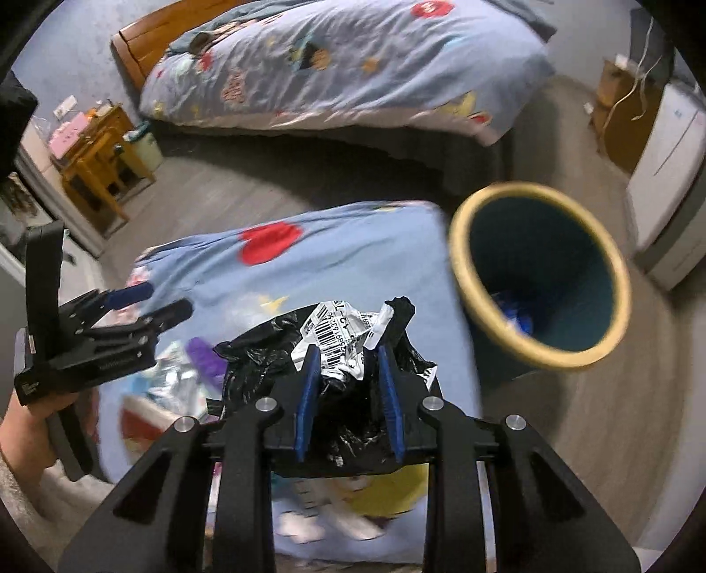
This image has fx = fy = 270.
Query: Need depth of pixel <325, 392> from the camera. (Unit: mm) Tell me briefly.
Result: About 115mm from the camera.
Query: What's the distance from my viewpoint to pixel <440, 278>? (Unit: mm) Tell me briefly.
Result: Close to 289mm.
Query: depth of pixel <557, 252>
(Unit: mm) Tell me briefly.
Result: I'd say 339mm.
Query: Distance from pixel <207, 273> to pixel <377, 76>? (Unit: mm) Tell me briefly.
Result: approx 442mm
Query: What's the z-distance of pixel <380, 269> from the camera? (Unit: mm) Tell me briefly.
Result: Looks like 307mm.
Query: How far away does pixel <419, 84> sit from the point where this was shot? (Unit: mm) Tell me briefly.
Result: It's 307mm away.
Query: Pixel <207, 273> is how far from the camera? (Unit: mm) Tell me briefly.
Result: Looks like 346mm.
